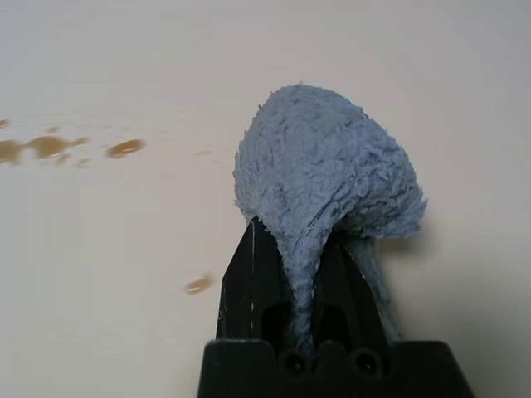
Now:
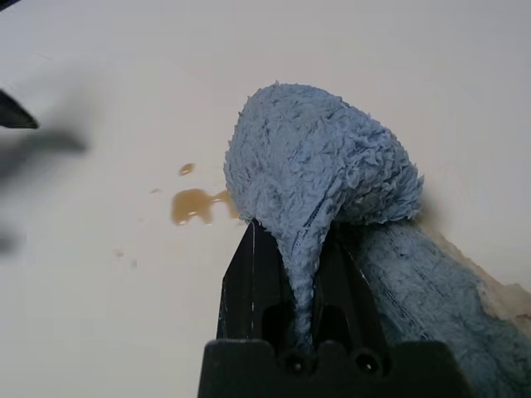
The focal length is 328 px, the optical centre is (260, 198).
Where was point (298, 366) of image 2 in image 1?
on the gripper
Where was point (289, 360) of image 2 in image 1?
on the gripper
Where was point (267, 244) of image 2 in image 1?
on the gripper
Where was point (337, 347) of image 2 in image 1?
on the gripper
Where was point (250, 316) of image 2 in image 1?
on the gripper
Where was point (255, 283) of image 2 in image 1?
on the gripper
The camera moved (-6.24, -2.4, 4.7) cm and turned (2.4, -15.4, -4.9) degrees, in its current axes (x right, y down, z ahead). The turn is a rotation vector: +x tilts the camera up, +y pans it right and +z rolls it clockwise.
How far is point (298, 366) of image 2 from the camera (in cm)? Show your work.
Same point in image 1: it moves with the camera, so can't triangulate
Depth by eye ≈ 6.3 cm
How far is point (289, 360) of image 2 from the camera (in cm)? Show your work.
Same point in image 1: it moves with the camera, so can't triangulate
Depth by eye ≈ 6.2 cm
